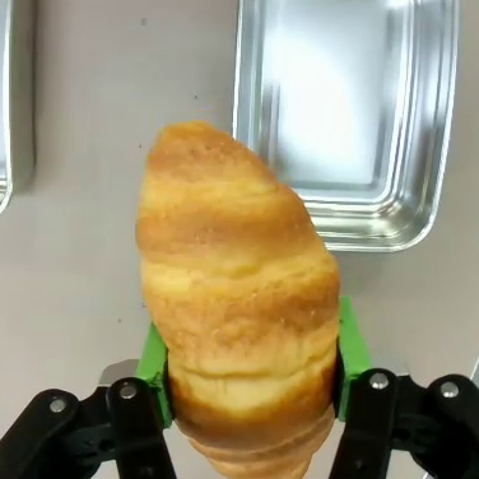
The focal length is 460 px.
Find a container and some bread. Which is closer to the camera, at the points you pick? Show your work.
Container: pixel (347, 66), depth ≈ 29.4 cm
Bread: pixel (238, 270), depth ≈ 11.0 cm
Depths: 11.0 < 29.4
Answer: bread
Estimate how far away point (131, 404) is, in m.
0.100
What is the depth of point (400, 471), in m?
0.413
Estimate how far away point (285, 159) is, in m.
0.314
